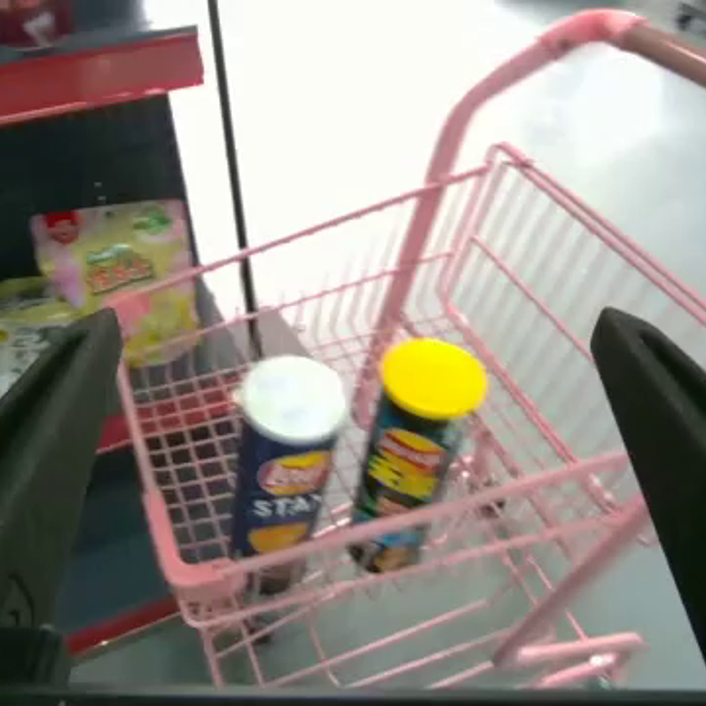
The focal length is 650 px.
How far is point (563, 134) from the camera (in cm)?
230.4
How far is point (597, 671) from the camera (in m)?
0.958
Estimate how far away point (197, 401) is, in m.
0.796
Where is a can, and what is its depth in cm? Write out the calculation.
Location: (295, 404)
Opposite edges: (239, 455), (331, 460)
Size in the image = √((331 - 239)² + (460 - 455)²) = 92 px
Physical size ≈ 5.5 cm
Depth = focal length × physical size / size in the image = 650 × 5.5 / 92 = 38.9 cm
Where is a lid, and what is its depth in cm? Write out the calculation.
Location: (430, 371)
Opposite edges: (383, 379), (485, 379)
Size in the image = 485 - 383 = 102 px
Physical size ≈ 6.2 cm
Depth = focal length × physical size / size in the image = 650 × 6.2 / 102 = 39.5 cm
